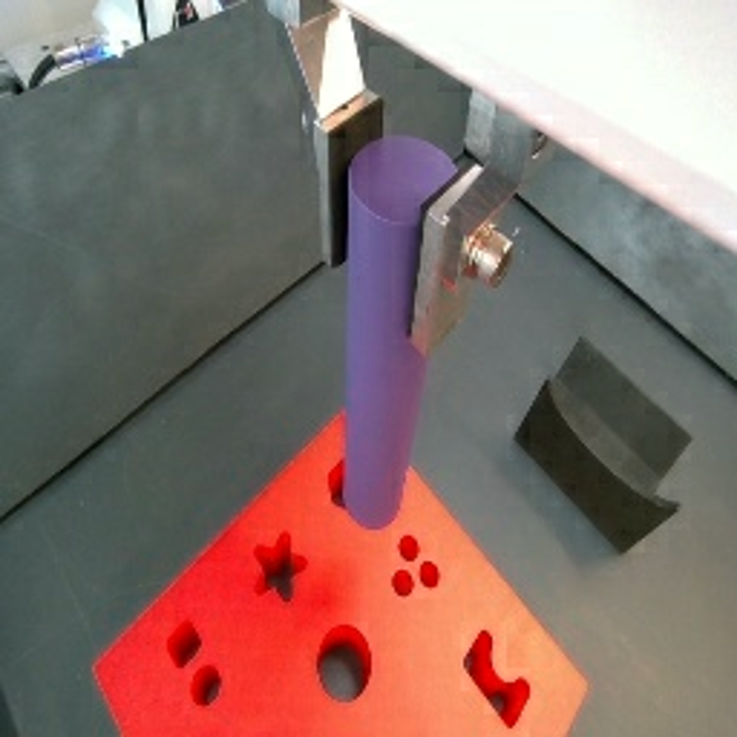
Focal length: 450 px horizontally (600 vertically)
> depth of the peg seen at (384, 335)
6.1 inches.
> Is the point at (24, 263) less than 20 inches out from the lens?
Yep.
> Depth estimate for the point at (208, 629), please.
11.5 inches.
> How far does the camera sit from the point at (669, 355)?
19.7 inches.
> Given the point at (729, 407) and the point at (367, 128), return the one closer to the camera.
The point at (367, 128).
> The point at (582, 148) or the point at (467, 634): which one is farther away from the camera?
The point at (467, 634).
